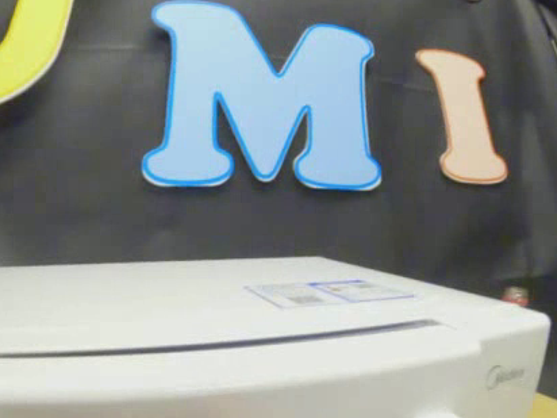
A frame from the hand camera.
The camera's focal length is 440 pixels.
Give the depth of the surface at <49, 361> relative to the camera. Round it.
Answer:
12 centimeters.
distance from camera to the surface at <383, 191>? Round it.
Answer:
That's 66 centimeters.
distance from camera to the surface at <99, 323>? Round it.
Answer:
I'd say 17 centimeters.
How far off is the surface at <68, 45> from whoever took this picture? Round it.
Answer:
Around 47 centimeters.
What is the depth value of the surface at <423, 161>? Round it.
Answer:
Roughly 70 centimeters.
